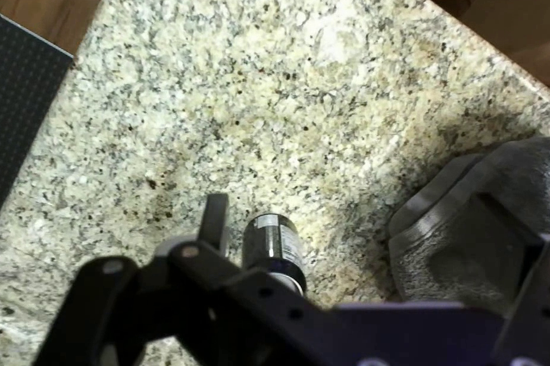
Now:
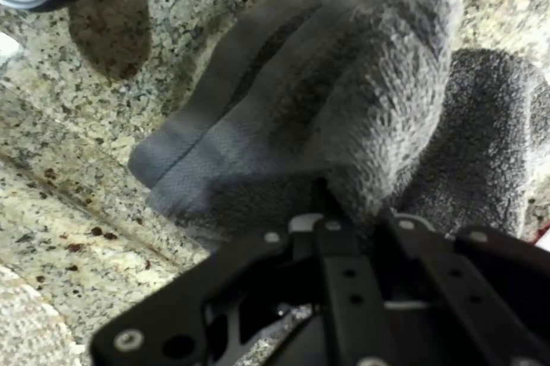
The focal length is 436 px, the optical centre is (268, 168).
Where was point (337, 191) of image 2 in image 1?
moved
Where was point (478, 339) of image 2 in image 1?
on the gripper
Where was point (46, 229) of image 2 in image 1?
out of view
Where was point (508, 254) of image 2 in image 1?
on the gripper
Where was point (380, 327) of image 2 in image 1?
on the gripper
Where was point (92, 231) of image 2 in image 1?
out of view
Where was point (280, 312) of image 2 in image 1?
on the gripper
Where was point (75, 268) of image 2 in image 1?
out of view
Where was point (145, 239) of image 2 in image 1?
out of view
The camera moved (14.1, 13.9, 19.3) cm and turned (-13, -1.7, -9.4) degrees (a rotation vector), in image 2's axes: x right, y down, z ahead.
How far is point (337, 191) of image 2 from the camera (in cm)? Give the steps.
Same point in image 1: it moved, so can't triangulate
Depth by eye: about 14.1 cm
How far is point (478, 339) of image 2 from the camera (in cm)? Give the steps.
Same point in image 1: it moves with the camera, so can't triangulate
Depth by eye: about 7.7 cm
